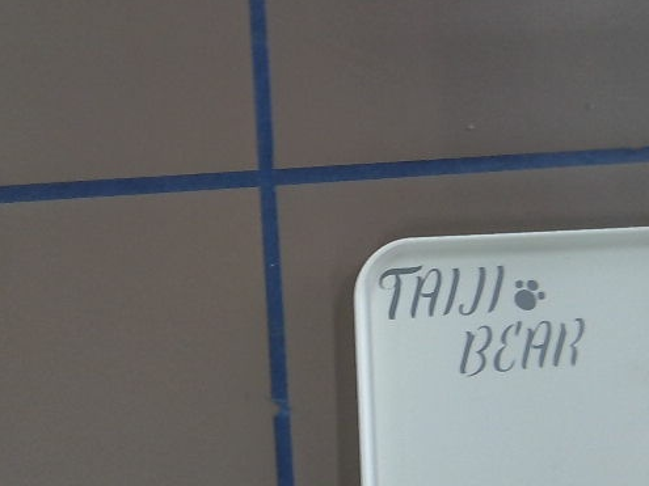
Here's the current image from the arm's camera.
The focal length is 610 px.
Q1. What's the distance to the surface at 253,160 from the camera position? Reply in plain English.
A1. From the look of it, the surface at 253,160 is 365 mm from the camera.

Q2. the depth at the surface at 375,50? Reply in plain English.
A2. The distance from the camera to the surface at 375,50 is 377 mm.

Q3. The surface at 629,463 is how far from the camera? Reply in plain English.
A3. The estimated depth of the surface at 629,463 from the camera is 384 mm.

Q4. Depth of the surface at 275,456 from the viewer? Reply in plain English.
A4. The distance from the camera to the surface at 275,456 is 359 mm.

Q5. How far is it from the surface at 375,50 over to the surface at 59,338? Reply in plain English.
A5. From the surface at 375,50 to the surface at 59,338 it is 254 mm.

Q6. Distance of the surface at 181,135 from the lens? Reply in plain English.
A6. Looking through the camera, the surface at 181,135 is about 360 mm away.

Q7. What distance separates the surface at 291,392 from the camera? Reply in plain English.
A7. Seen from the camera, the surface at 291,392 lies at a depth of 362 mm.

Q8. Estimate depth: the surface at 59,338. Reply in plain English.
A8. The photo places the surface at 59,338 at a depth of 347 mm.

